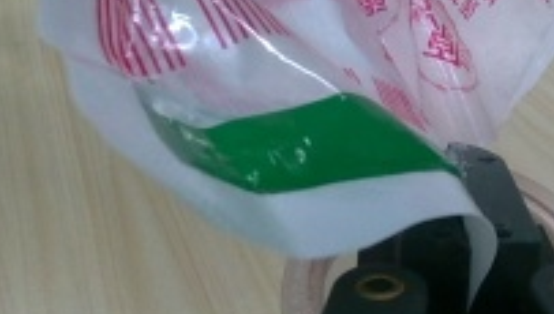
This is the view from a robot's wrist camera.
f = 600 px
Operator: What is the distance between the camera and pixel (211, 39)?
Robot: I'd say 0.086 m.
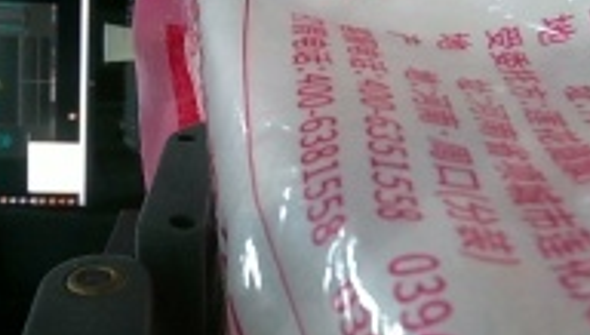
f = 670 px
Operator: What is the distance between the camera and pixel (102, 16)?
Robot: I'd say 1.608 m.
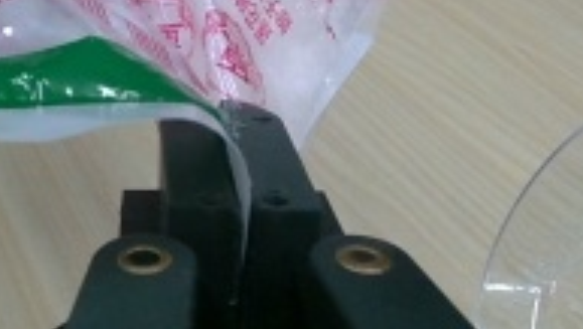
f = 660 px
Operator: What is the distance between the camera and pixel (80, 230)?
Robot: I'd say 0.277 m.
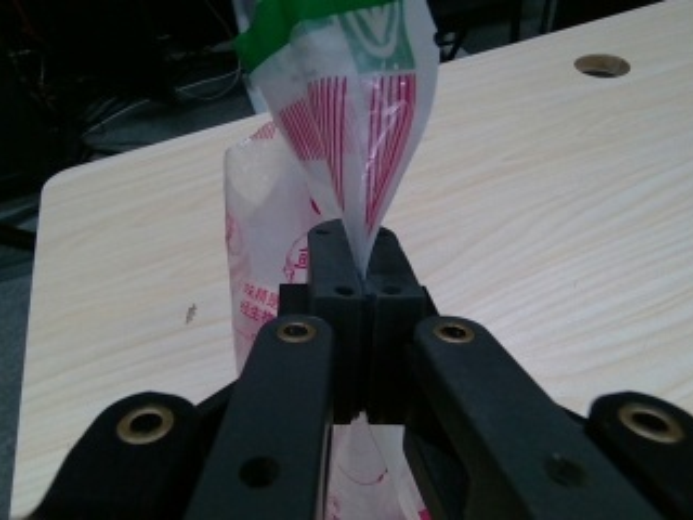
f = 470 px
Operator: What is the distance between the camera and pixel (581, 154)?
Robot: I'd say 0.392 m.
